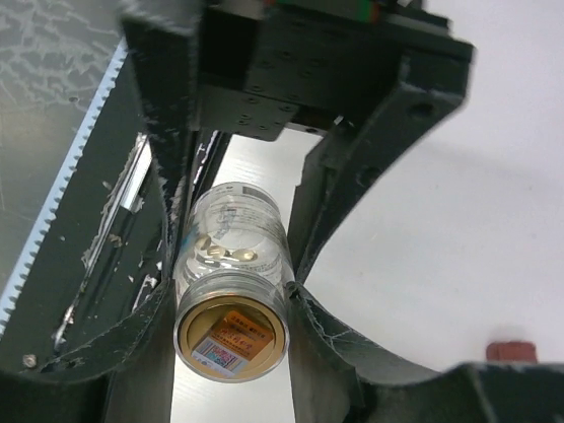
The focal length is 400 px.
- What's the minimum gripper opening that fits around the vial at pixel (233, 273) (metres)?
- 0.041 metres, roughly.
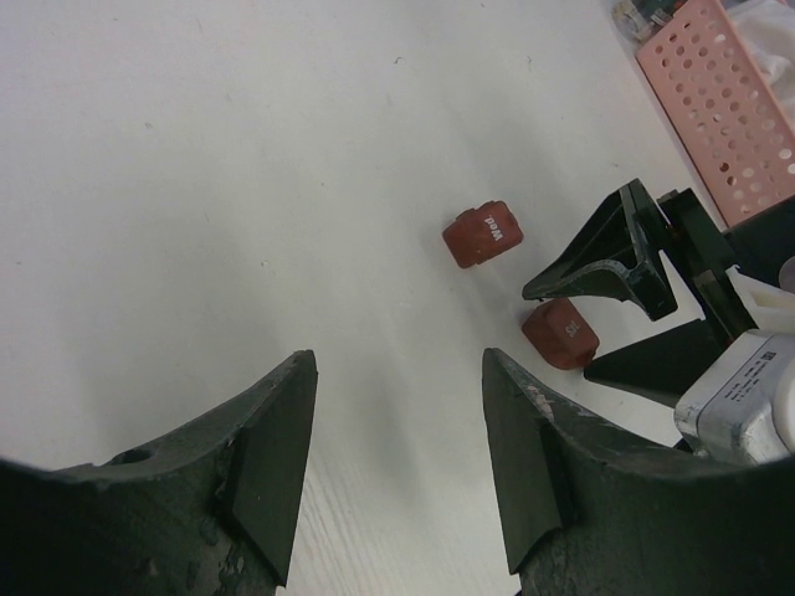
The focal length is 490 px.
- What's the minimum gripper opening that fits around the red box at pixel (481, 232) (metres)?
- 0.029 metres, roughly.
